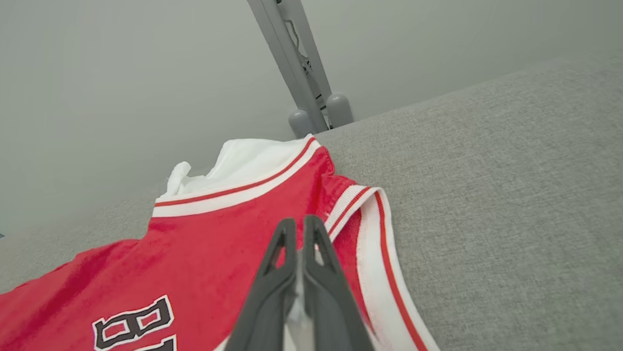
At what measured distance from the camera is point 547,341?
0.123m

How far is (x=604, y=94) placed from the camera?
218mm

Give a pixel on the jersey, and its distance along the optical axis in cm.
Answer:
[196,261], 19.9 cm

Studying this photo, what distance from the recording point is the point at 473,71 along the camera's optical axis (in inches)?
18.64

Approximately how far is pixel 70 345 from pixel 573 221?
0.303 m

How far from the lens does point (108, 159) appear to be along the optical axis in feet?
1.864

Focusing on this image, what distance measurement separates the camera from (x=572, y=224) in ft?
0.508

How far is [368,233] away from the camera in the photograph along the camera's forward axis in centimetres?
17.5

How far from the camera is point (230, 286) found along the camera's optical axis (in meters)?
0.176

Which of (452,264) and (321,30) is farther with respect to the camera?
(321,30)

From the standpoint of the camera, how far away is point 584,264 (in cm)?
13.9

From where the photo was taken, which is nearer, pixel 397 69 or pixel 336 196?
pixel 336 196

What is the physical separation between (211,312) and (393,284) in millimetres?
102

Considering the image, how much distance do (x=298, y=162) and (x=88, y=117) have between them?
18.63 inches

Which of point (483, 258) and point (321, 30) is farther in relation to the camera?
point (321, 30)

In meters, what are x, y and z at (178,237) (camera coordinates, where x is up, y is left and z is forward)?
(-0.045, 0.098, 0.221)

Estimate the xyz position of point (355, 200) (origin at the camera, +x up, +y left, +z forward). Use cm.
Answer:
(-1.5, -2.5, 18.2)

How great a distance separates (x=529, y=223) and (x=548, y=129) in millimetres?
83

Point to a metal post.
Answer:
(284, 40)
